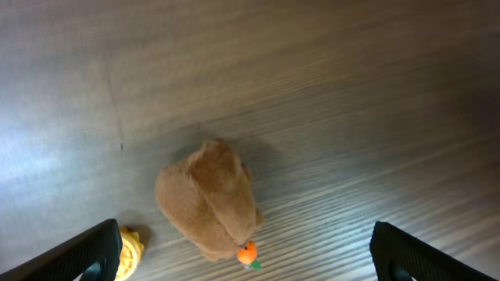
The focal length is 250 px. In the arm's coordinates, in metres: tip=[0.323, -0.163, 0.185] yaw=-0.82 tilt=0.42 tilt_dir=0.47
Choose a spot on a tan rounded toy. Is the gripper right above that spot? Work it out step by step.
Tan rounded toy: at (205, 200)
Going straight down, the gripper lands at: (230, 175)
Offset right in the picture ≈ -0.020 m
Offset up in the picture ≈ -0.017 m
Picture right, in the arm's axes = (cos(yaw), sin(yaw)) = (cos(-0.82), sin(-0.82)) = (0.682, -0.731)
Picture up, in the arm's axes = (-sin(yaw), cos(yaw)) = (0.731, 0.682)
Move = offset right · picture right + offset up · picture up = -0.020 · (0.682, -0.731) + (-0.017) · (0.731, 0.682) = (-0.026, 0.003) m
New position = tip + move = (0.323, -0.163) + (-0.026, 0.003) = (0.297, -0.160) m
Distance to move = √((-0.026)² + 0.003²) = 0.026 m
Lined up (within 0.02 m)? 0.026 ≥ 0.02, so no
